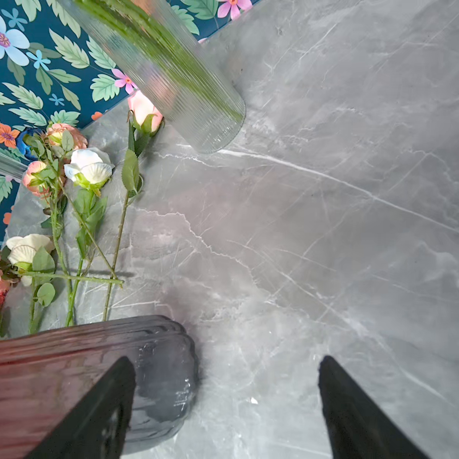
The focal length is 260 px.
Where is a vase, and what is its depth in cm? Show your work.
Location: (141, 32)
Edges: (132, 81), (188, 30)
Apparent size = √((188 − 132)² + (81 − 30)²) = 76 px
True size ≈ 7.2 cm
Distance = focal length × true size ÷ apparent size = 260 × 7.2 ÷ 76 = 24.6 cm
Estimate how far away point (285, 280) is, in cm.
23.5
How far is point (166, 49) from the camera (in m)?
0.243
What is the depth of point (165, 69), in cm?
25.3
